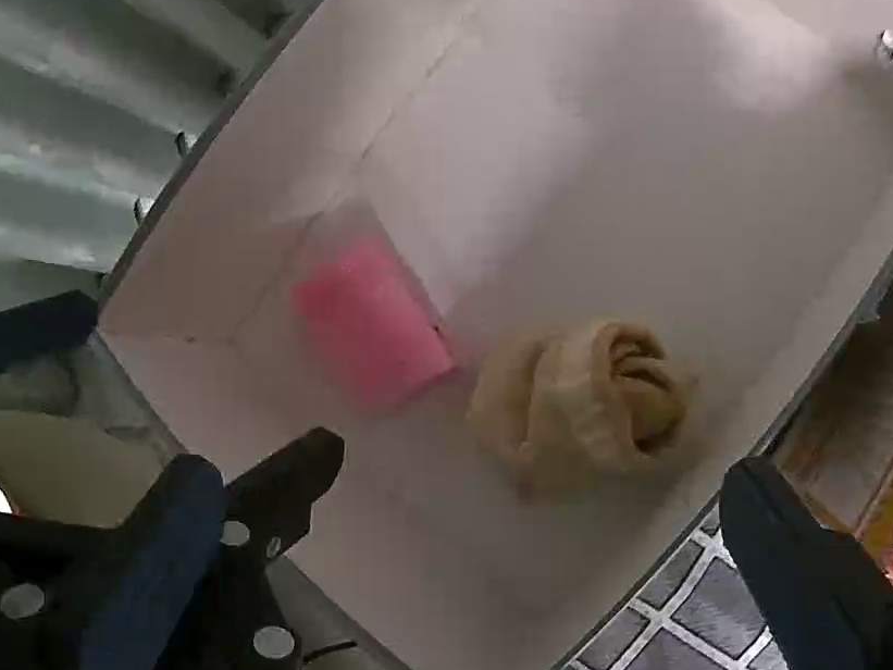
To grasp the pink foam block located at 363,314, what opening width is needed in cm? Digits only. 5.0
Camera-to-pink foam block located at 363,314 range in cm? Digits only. 27.4
